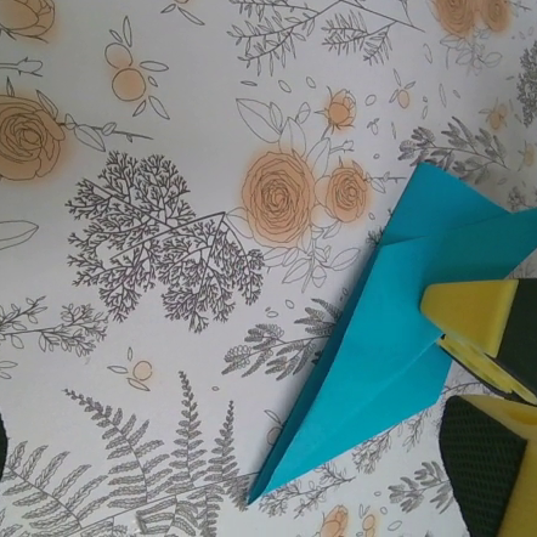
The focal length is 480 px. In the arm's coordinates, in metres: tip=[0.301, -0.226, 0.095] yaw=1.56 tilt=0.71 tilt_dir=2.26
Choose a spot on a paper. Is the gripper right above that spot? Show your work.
Paper: at (386, 373)
Where the gripper would land: (88, 345)
Gap right in the image ≈ 0.135 m
Gap up in the image ≈ -0.029 m
Image right, in the arm's axes = (cos(yaw), sin(yaw)) = (cos(1.56), sin(1.56)) = (0.011, 1.000)
Image up, in the arm's axes = (-sin(yaw), cos(yaw)) = (-1.000, 0.011)
Move = gap right × image right + gap up × image up = 0.135 × (0.011, 1.000) + (-0.029) × (-1.000, 0.011) = (0.030, 0.135) m
New position = tip + move = (0.301, -0.226) + (0.030, 0.135) = (0.331, -0.091) m
Distance to move = √(0.030² + 0.135²) = 0.138 m
Lined up (within 0.02 m)? 0.138 ≥ 0.02, so no
